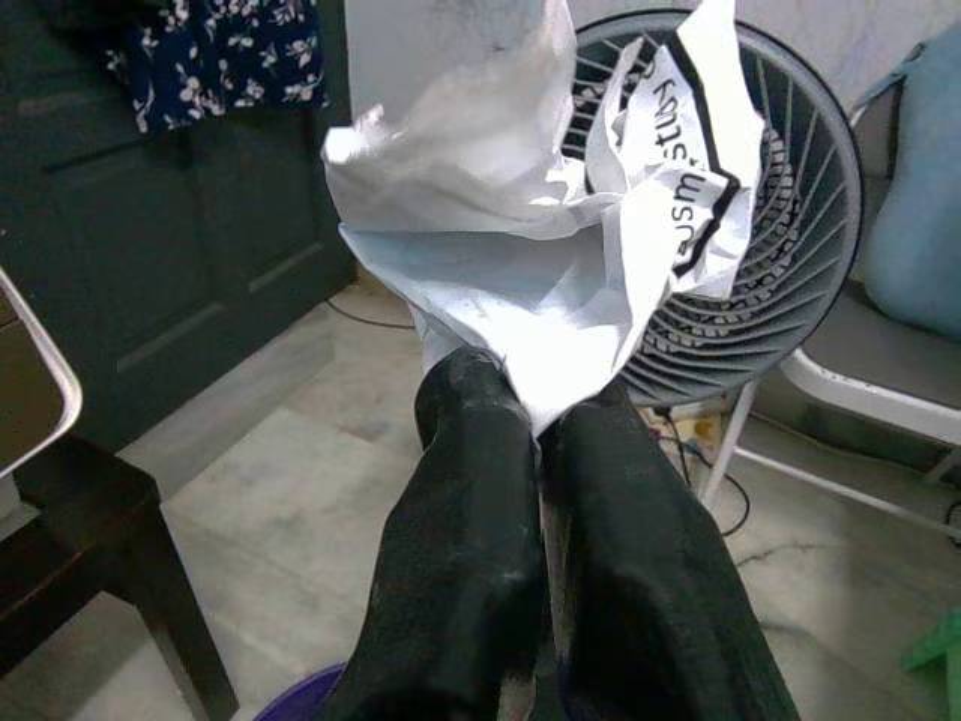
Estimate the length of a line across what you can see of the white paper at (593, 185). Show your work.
Physical size: about 7.3 cm
Edge pixels: (407, 298), (745, 93)
Apparent size = sqrt((745 - 407)^2 + (298 - 93)^2) = 395 px
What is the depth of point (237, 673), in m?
0.81
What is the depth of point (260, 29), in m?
1.00
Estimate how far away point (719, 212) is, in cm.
11.2
